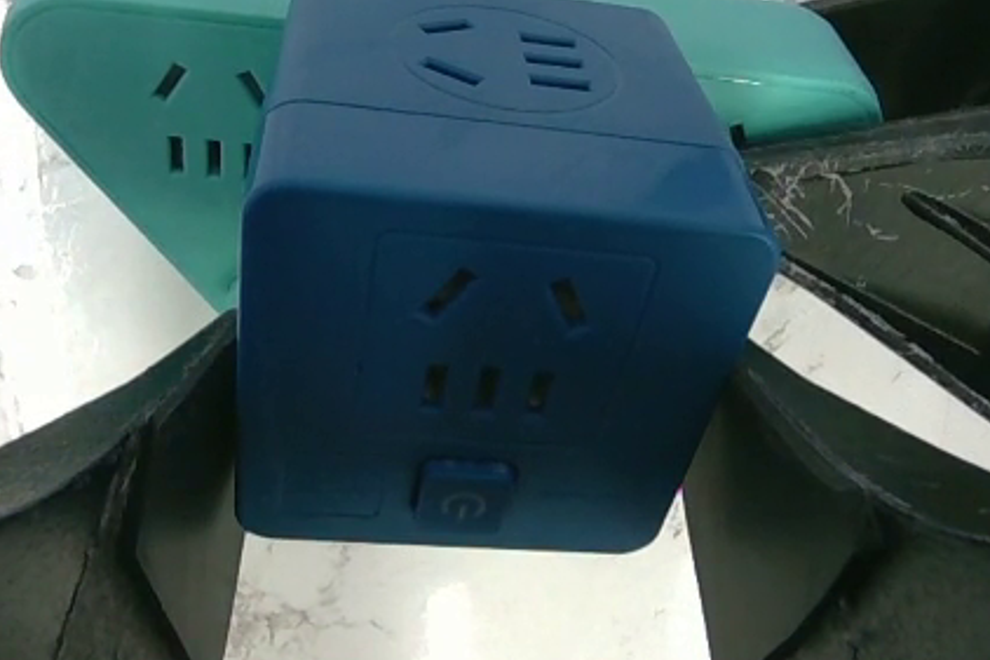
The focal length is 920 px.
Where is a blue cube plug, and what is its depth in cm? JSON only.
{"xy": [510, 252], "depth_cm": 9.9}
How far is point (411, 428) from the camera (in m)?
0.11
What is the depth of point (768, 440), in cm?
9.6
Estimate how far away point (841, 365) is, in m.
0.32
